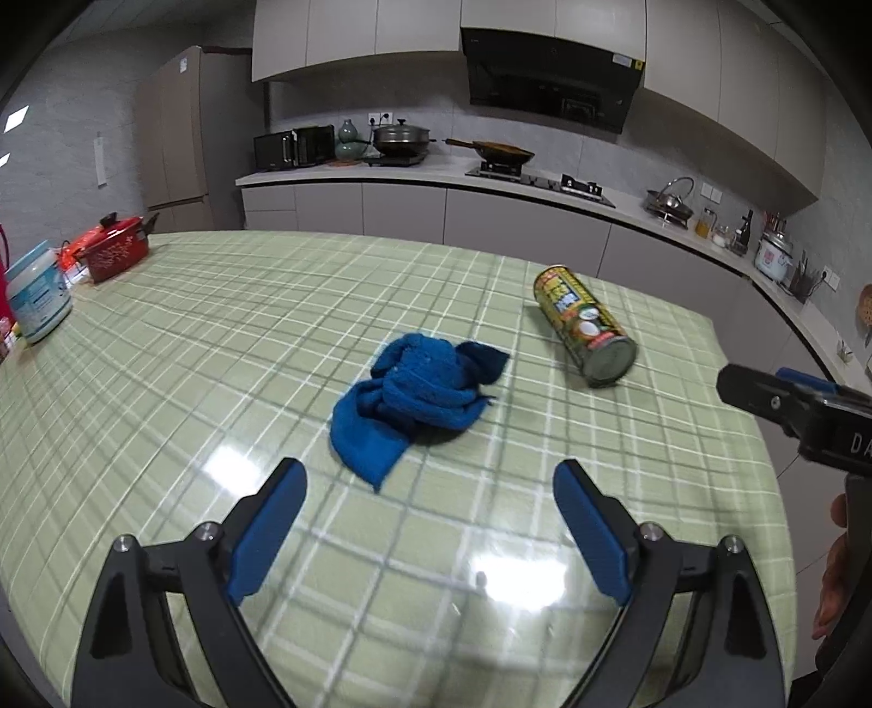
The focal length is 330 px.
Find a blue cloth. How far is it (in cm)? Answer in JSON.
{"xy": [425, 382], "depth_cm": 19.7}
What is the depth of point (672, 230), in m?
1.171
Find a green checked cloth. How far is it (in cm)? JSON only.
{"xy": [207, 365], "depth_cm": 25.4}
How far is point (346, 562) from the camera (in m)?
0.149
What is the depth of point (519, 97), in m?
1.301
